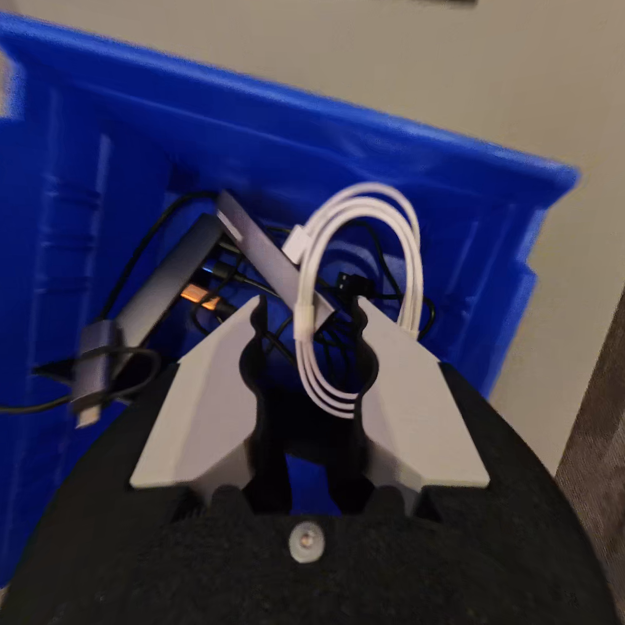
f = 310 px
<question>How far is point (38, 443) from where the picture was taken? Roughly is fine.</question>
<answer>about 17cm</answer>
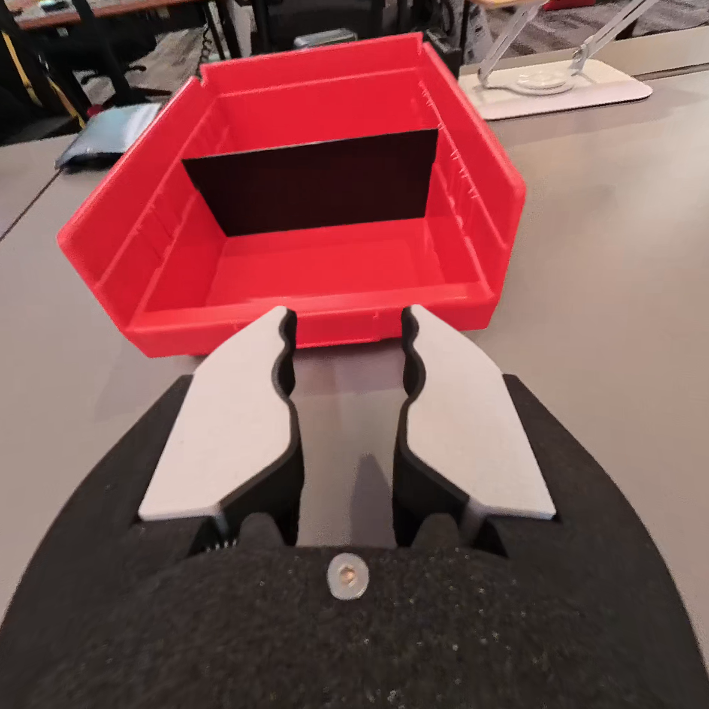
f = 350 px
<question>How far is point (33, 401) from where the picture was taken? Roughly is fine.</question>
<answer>about 23cm</answer>
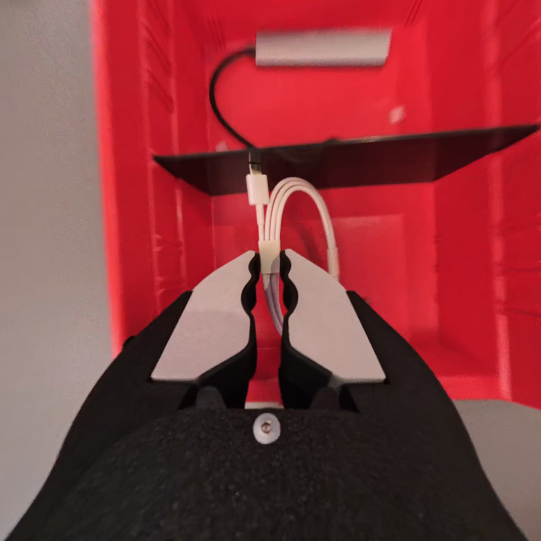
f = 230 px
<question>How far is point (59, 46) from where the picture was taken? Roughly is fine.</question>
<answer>about 21cm</answer>
